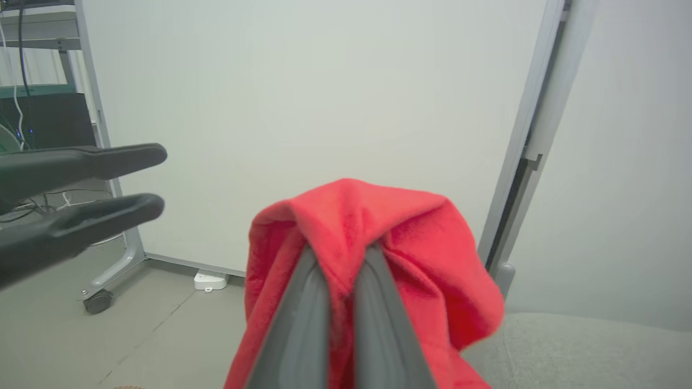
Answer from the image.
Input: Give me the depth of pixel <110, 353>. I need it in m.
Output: 0.583 metres
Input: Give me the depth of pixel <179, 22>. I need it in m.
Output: 0.537 metres
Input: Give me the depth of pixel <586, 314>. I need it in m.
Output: 0.605 metres
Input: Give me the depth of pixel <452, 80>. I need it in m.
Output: 0.483 metres
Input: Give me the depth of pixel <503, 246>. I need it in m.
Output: 0.585 metres
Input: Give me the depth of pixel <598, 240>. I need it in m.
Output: 0.536 metres
